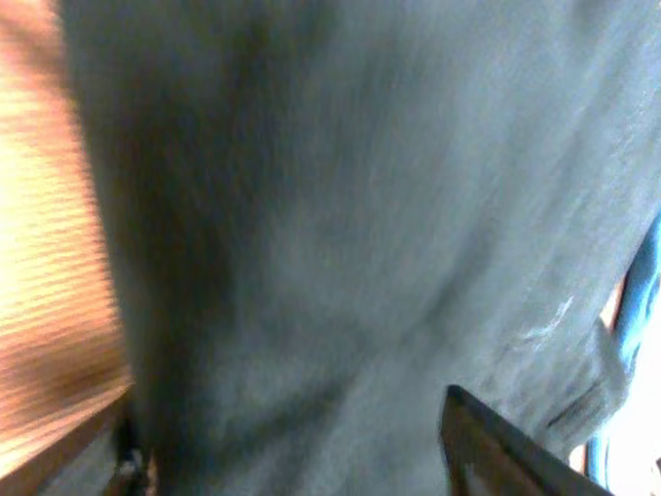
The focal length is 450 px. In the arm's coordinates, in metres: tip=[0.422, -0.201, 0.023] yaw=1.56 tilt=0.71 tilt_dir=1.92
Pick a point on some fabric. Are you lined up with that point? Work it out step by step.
Fabric: pixel (386, 177)
Where the gripper would land if it went straight down: (234, 362)
Offset right in the picture ~ 0.055 m
Offset up in the picture ~ 0.046 m
Picture right, in the arm's axes = (cos(yaw), sin(yaw)) = (cos(1.56), sin(1.56)) = (0.011, 1.000)
Picture up, in the arm's axes = (-sin(yaw), cos(yaw)) = (-1.000, 0.011)
Move = offset right * picture right + offset up * picture up = 0.055 * (0.011, 1.000) + 0.046 * (-1.000, 0.011) = (-0.045, 0.056) m
Target = tip + move = (0.422, -0.201) + (-0.045, 0.056) = (0.377, -0.145) m
Distance to move = sqrt((-0.045)**2 + 0.056**2) = 0.072 m
Lined up (within 0.02 m)? 0.072 >= 0.02, so no
